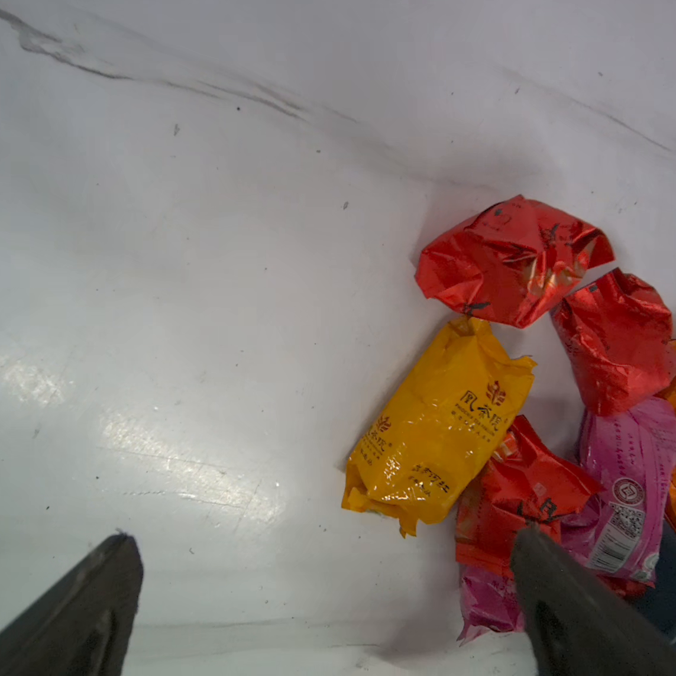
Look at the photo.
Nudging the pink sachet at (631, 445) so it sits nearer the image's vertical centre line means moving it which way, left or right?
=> left
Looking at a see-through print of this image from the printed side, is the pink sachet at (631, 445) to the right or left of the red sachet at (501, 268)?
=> right
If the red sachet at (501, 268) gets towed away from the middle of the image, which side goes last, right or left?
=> left
